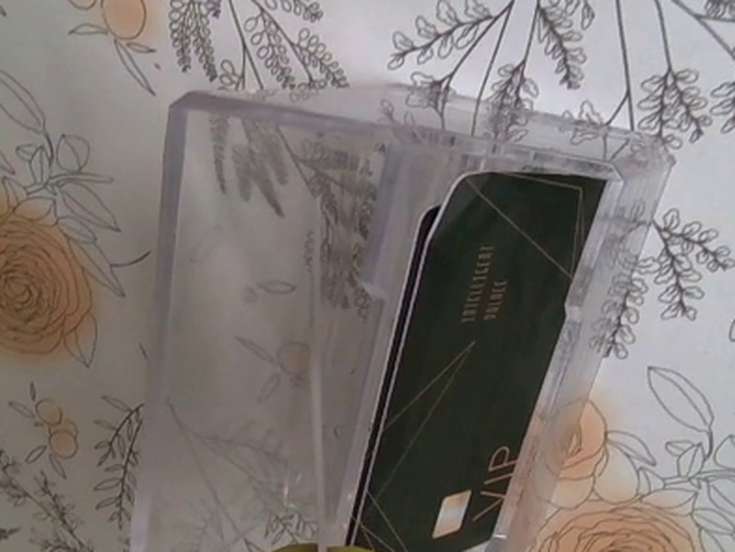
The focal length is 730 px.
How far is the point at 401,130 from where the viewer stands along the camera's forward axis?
15.0 centimetres

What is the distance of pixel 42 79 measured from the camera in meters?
0.17

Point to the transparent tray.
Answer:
(251, 296)

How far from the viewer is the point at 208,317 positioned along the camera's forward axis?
181 mm

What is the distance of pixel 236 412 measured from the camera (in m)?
0.19

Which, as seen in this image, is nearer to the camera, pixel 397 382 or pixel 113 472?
pixel 397 382

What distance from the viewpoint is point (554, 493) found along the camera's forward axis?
0.18 meters

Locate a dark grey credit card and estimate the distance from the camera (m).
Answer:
[483, 373], 0.137 m

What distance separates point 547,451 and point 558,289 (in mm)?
59

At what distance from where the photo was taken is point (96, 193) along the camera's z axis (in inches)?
6.99

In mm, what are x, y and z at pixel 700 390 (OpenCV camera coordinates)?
(76, 26, 170)

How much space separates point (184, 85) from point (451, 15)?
61 millimetres

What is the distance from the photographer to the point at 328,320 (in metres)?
0.18

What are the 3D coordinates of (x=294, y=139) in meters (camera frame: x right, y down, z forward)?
(-0.016, -0.030, 0.163)

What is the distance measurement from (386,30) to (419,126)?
2.4 centimetres

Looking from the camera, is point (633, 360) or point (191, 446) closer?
point (633, 360)

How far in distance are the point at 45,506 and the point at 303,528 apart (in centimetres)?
8.3

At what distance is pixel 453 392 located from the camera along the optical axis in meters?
0.13

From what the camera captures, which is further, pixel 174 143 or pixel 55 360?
pixel 55 360
